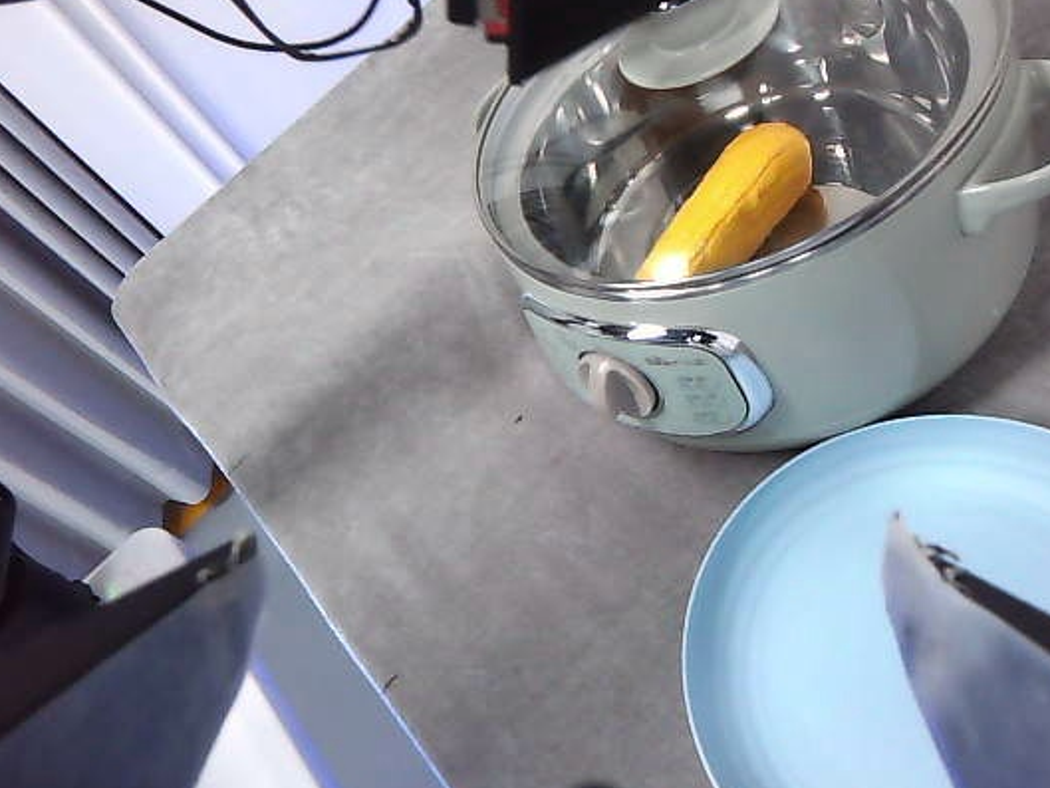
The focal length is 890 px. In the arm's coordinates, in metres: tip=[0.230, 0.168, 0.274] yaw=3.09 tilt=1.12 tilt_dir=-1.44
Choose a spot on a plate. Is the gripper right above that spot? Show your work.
Plate: pixel (814, 622)
Spot straight below the gripper: below the picture
Gap right in the picture ≈ 0.014 m
Gap up in the picture ≈ 0.105 m
Picture right, in the arm's axes = (cos(yaw), sin(yaw)) = (cos(3.09), sin(3.09)) = (-0.999, 0.052)
Picture up, in the arm's axes = (-sin(yaw), cos(yaw)) = (-0.052, -0.999)
Move = gap right · picture right + gap up · picture up = 0.014 · (-0.999, 0.052) + 0.105 · (-0.052, -0.999) = (-0.019, -0.104) m
Goal = tip + move = (0.230, 0.168) + (-0.019, -0.104) = (0.211, 0.064) m
Length of the move = √((-0.019)² + (-0.104)²) = 0.106 m
Lined up (within 0.02 m)? 0.106 ≥ 0.02, so no
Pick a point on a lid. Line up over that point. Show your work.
Lid: pixel (864, 32)
Spot straight below the gripper: below the picture
Gap right in the picture ≈ 0.096 m
Gap up in the picture ≈ 0.355 m
Picture right, in the arm's axes = (cos(yaw), sin(yaw)) = (cos(3.09), sin(3.09)) = (-0.999, 0.052)
Picture up, in the arm's axes = (-sin(yaw), cos(yaw)) = (-0.052, -0.999)
Move = gap right · picture right + gap up · picture up = 0.096 · (-0.999, 0.052) + 0.355 · (-0.052, -0.999) = (-0.114, -0.350) m
Goal = tip + move = (0.230, 0.168) + (-0.114, -0.350) = (0.116, -0.182) m
Length of the move = √((-0.114)² + (-0.350)²) = 0.368 m
Lined up before moving (within 0.02 m)? 0.368 ≥ 0.02, so no
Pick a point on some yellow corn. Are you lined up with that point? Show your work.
Yellow corn: pixel (735, 197)
Spot straight below the gripper: below the picture
Gap right in the picture ≈ 0.019 m
Gap up in the picture ≈ 0.284 m
Picture right, in the arm's axes = (cos(yaw), sin(yaw)) = (cos(3.09), sin(3.09)) = (-0.999, 0.052)
Picture up, in the arm's axes = (-sin(yaw), cos(yaw)) = (-0.052, -0.999)
Move = gap right · picture right + gap up · picture up = 0.019 · (-0.999, 0.052) + 0.284 · (-0.052, -0.999) = (-0.034, -0.283) m
Goal = tip + move = (0.230, 0.168) + (-0.034, -0.283) = (0.196, -0.115) m
Length of the move = √((-0.034)² + (-0.283)²) = 0.285 m
Lined up (within 0.02 m)? 0.285 ≥ 0.02, so no
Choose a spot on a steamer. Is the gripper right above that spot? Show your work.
Steamer: pixel (884, 310)
Spot straight below the gripper: below the picture
Gap right in the picture ≈ 0.068 m
Gap up in the picture ≈ 0.183 m
Picture right, in the arm's axes = (cos(yaw), sin(yaw)) = (cos(3.09), sin(3.09)) = (-0.999, 0.052)
Picture up, in the arm's axes = (-sin(yaw), cos(yaw)) = (-0.052, -0.999)
Move = gap right · picture right + gap up · picture up = 0.068 · (-0.999, 0.052) + 0.183 · (-0.052, -0.999) = (-0.077, -0.179) m
Goal = tip + move = (0.230, 0.168) + (-0.077, -0.179) = (0.153, -0.011) m
Length of the move = √((-0.077)² + (-0.179)²) = 0.195 m
Lined up (within 0.02 m)? 0.195 ≥ 0.02, so no
